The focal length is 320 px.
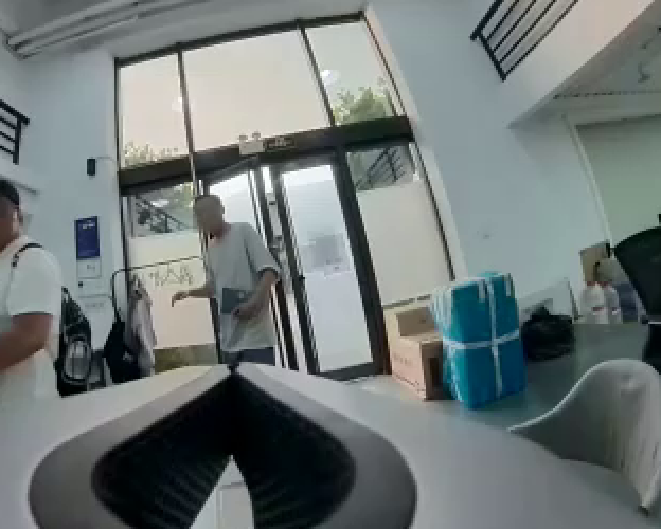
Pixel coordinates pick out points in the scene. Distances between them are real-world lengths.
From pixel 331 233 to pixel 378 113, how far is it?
153.1cm

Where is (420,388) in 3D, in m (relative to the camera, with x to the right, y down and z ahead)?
(0.741, 0.991, 2.619)

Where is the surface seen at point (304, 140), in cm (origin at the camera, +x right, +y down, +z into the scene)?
(-24.3, -131.3, 324.0)

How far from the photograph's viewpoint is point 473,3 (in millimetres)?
3166

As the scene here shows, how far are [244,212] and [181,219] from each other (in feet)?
2.306

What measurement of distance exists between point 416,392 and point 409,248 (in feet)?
4.646

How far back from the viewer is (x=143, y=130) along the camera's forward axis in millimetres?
3050

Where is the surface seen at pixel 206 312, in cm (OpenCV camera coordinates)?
(-122.2, 51.3, 306.8)

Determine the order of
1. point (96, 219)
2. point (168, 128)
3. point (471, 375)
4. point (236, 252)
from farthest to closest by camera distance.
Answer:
1. point (168, 128)
2. point (96, 219)
3. point (471, 375)
4. point (236, 252)

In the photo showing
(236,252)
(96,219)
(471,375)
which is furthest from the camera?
(96,219)

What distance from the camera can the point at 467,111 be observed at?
3.285m

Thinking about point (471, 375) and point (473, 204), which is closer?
point (471, 375)

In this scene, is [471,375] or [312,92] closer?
[471,375]

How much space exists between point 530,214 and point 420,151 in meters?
1.363

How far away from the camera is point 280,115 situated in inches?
130.23

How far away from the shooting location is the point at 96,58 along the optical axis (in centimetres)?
266.7

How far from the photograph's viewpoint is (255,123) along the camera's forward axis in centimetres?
325.9

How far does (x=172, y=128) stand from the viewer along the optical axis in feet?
10.194

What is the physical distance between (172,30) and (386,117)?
282.8 centimetres

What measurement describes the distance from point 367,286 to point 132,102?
3.518 meters

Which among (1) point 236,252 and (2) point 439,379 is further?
(2) point 439,379

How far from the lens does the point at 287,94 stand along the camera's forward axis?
10.950 ft

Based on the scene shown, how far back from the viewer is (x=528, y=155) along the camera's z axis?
11.023 ft
